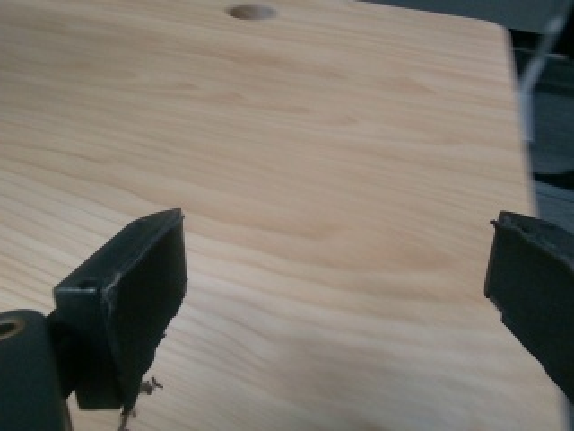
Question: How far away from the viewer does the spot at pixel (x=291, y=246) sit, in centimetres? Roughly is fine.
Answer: 18 centimetres.

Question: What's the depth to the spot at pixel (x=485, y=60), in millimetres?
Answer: 330 millimetres.

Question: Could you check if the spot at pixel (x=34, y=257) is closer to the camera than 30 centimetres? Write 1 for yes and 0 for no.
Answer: 1

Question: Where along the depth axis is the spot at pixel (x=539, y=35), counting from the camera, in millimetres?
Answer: 1404 millimetres.

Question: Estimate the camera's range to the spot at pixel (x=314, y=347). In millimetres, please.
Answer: 144 millimetres.

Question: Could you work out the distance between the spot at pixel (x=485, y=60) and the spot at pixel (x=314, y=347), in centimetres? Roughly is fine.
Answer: 31 centimetres.

